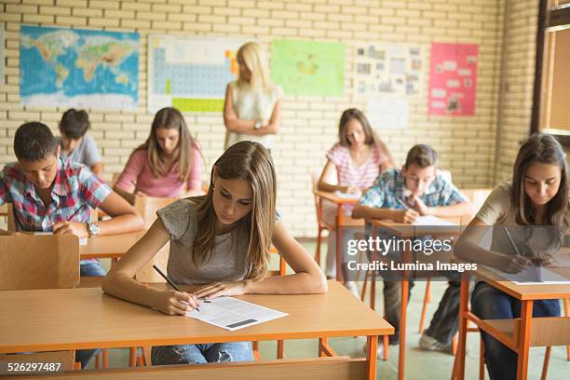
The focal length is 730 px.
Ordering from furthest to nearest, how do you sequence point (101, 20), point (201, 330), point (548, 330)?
point (101, 20) > point (548, 330) > point (201, 330)

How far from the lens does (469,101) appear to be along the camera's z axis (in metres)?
8.18

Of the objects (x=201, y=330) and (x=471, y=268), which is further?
(x=471, y=268)

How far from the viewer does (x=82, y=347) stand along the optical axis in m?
1.95

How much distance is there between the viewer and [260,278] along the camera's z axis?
2.56m

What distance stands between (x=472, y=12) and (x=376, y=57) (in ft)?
4.02

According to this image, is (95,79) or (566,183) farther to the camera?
(95,79)

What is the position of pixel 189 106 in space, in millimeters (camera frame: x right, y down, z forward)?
(-974, -850, 7410)

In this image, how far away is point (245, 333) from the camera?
207 cm

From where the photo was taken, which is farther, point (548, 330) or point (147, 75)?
point (147, 75)

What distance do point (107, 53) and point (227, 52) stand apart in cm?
119

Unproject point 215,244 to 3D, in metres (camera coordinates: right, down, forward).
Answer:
(-0.25, 0.19, 2.60)

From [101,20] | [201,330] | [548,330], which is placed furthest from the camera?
[101,20]

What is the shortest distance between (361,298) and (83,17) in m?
4.01

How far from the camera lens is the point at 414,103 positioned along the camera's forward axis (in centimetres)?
800

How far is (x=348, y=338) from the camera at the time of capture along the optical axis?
4.53m

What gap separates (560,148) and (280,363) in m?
1.84

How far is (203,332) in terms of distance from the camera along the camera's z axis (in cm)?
208

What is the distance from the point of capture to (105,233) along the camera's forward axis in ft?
11.5

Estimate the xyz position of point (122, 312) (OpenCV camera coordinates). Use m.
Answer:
(-0.50, 0.38, 2.25)

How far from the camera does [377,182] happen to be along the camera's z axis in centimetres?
457

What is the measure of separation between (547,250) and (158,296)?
6.26 feet

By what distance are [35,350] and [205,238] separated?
775 mm
